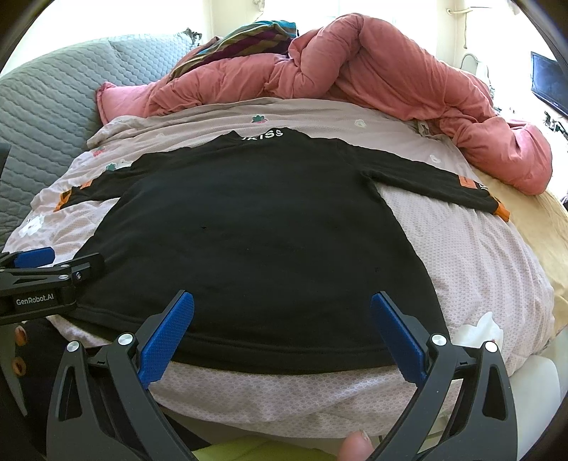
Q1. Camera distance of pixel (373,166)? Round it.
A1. Approximately 36 centimeters.

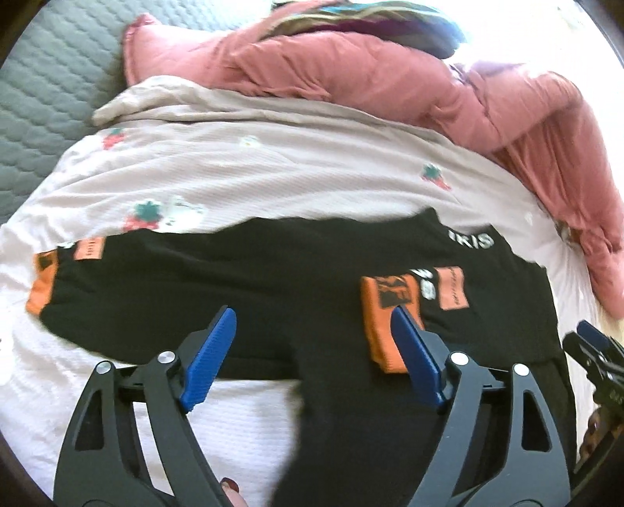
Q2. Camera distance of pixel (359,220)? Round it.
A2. Approximately 27 centimeters.

